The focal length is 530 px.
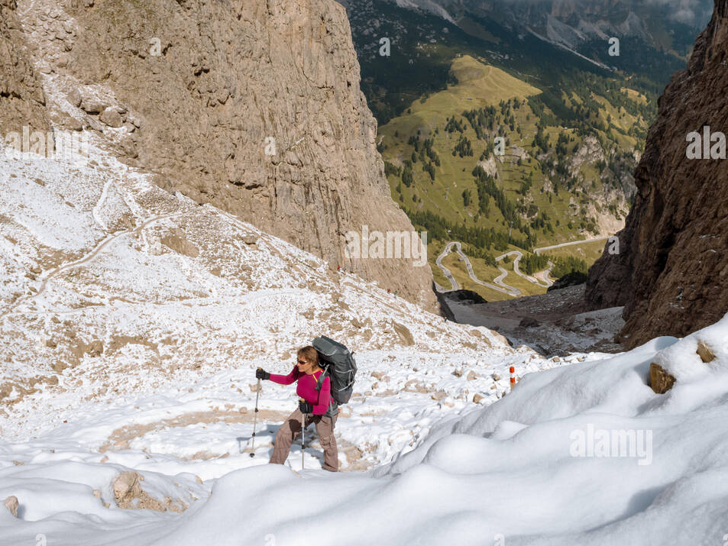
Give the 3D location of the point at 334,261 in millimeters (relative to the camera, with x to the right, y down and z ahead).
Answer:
(-2338, -907, 43783)

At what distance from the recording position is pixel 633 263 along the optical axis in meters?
63.2

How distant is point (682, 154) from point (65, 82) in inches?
1642

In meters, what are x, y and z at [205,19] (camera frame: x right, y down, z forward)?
(-11.36, -18.19, 38.94)

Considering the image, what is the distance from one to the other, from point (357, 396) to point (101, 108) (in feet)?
95.0

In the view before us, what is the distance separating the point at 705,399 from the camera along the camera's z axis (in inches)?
231

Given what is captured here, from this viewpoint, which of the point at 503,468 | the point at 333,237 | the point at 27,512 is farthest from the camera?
the point at 333,237

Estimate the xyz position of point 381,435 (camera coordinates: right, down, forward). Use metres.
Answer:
(0.41, 3.74, 12.11)

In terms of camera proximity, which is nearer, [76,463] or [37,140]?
[76,463]

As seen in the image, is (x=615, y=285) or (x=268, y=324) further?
(x=615, y=285)

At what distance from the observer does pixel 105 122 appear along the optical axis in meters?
34.8

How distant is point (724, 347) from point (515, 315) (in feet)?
244

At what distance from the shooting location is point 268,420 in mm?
14627

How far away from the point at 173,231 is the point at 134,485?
24641mm

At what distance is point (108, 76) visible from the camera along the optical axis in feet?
119

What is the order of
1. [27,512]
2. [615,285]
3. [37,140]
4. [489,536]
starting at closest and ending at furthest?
1. [489,536]
2. [27,512]
3. [37,140]
4. [615,285]

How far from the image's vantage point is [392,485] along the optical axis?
16.1ft

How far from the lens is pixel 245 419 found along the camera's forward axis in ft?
47.9

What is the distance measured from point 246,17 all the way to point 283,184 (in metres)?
13.2

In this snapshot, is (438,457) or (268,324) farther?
(268,324)

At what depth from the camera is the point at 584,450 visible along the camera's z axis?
5577 mm

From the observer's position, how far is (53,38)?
34.9 meters

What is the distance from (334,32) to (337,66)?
119 inches
